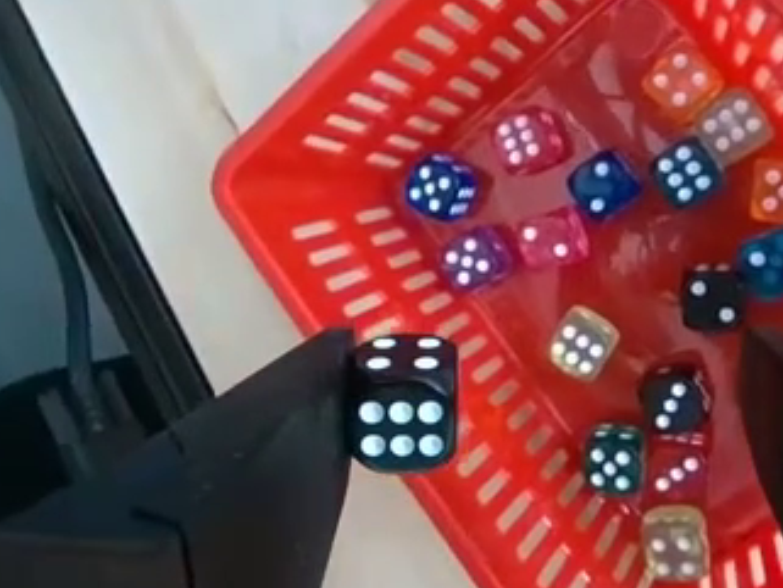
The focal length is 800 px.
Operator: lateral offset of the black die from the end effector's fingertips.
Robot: left: 2.1 centimeters
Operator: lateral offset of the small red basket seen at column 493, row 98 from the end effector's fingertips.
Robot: left: 0.8 centimeters
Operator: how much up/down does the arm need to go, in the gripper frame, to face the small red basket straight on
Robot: up: 1.3 centimeters
